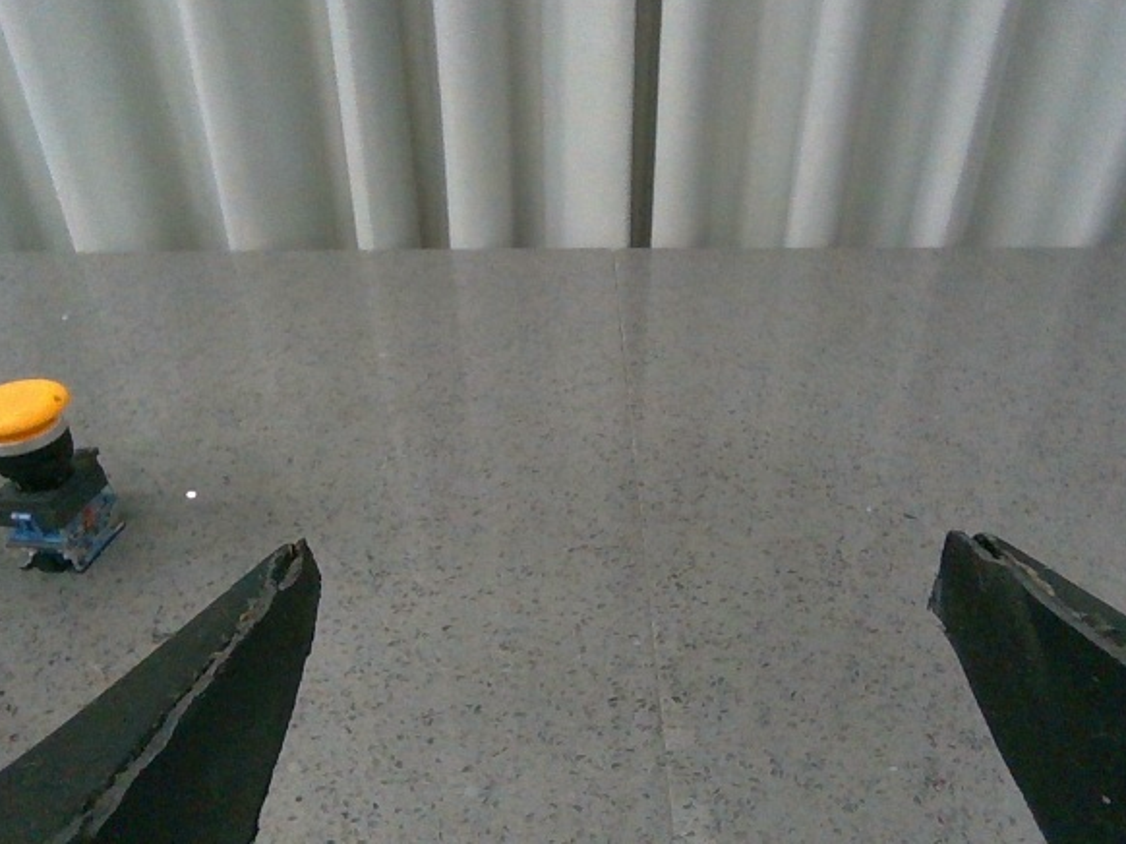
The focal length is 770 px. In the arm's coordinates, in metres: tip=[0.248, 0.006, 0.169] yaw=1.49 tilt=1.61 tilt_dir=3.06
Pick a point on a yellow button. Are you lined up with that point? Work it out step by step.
Yellow button: pixel (31, 477)
Where the gripper would land if it went straight down: below the picture
Gap right in the picture ~ -0.217 m
Gap up in the picture ~ 0.176 m
Picture right, in the arm's axes = (cos(yaw), sin(yaw)) = (cos(1.49), sin(1.49)) = (0.081, 0.997)
Picture up, in the arm's axes = (-sin(yaw), cos(yaw)) = (-0.997, 0.081)
Move = gap right * picture right + gap up * picture up = -0.217 * (0.081, 0.997) + 0.176 * (-0.997, 0.081) = (-0.193, -0.202) m
New position = tip + move = (0.248, 0.006) + (-0.193, -0.202) = (0.055, -0.196) m
Length of the move = sqrt((-0.193)**2 + (-0.202)**2) = 0.279 m
Lined up (within 0.02 m)? 0.279 >= 0.02, so no
